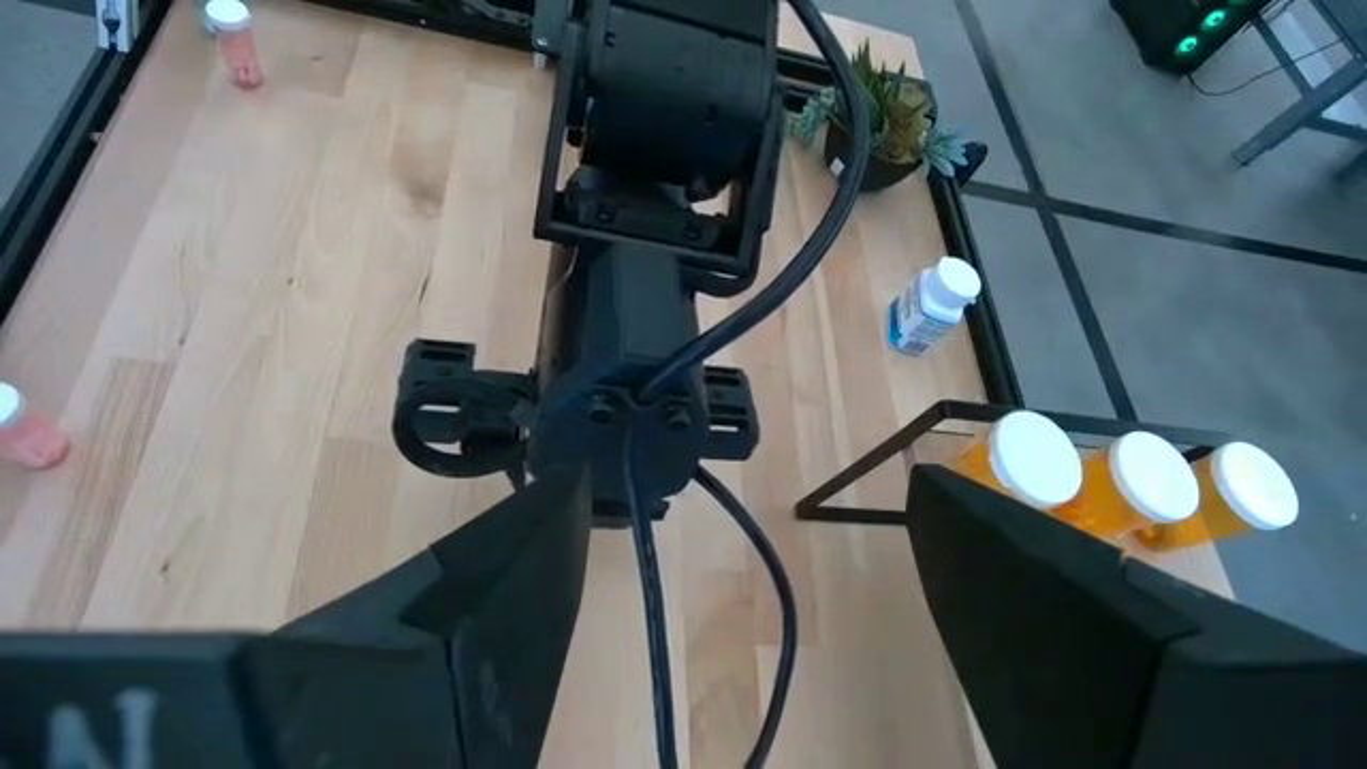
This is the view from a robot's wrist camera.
4 inches of clearance, enough for the white bottle at (943, 291)? (Y/N)
Answer: Y.
Estimate how far from the lens the pink bottle at (35, 445) is. Reply in plain English.
Answer: Roughly 14.4 inches.
How long is the white bottle at (943, 291) at its longest point? Reply in plain English.
Answer: Around 3.6 inches long.
